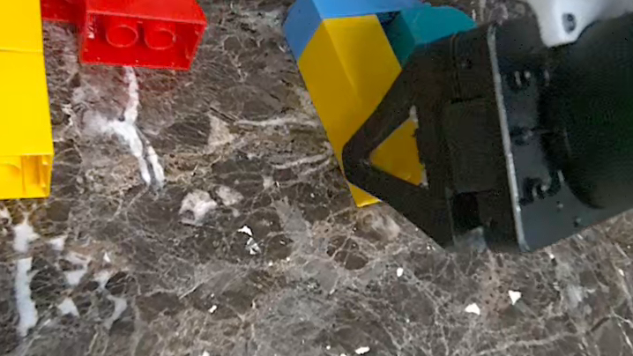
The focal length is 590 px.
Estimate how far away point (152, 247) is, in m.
0.23
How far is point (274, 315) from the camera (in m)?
0.24
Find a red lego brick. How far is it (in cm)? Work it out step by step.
Location: (142, 26)
Edges: (85, 17), (205, 26)
Size in pixels = sqrt((205 - 85)^2 + (26 - 17)^2) = 120 px
Actual size: about 4.7 cm
Depth = focal length * actual size / size in pixels = 590 * 4.7 / 120 = 23.1 cm
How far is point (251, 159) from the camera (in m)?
0.27
